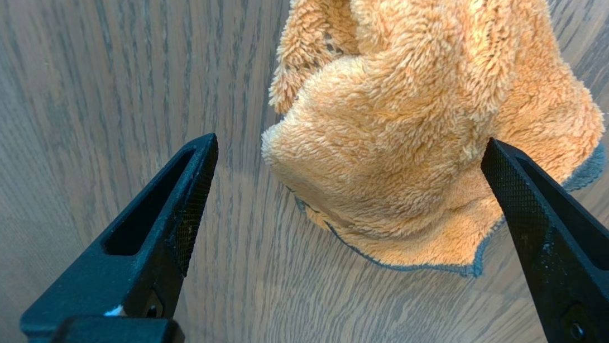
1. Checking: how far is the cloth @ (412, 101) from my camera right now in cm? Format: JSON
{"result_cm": 9.3}
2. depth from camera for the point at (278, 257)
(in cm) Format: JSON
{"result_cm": 22.8}
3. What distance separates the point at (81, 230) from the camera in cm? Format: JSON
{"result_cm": 23.5}
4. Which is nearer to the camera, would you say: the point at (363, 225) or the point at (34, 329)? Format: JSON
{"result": "point at (34, 329)"}
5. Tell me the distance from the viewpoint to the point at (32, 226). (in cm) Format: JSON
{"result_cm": 23.9}
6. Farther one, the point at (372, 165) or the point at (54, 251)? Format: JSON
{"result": "point at (54, 251)"}
